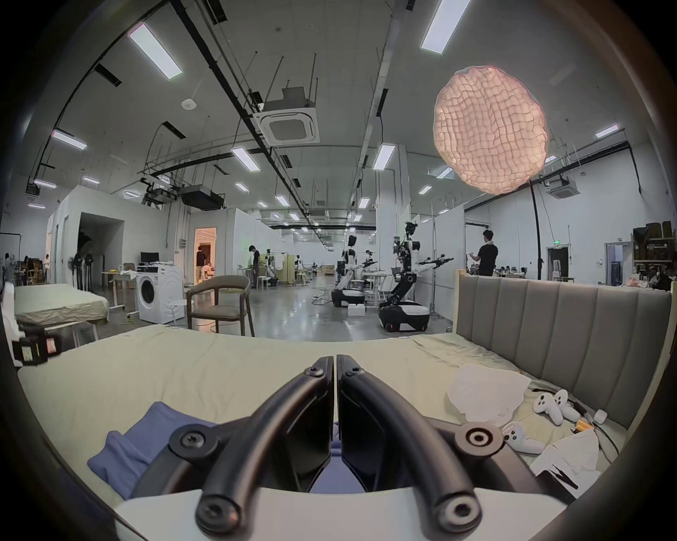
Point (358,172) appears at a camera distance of 6.46 m.
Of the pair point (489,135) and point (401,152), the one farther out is point (401,152).
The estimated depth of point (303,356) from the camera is 0.83 m.
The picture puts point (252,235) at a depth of 7.56 m.
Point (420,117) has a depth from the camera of 4.10 m.
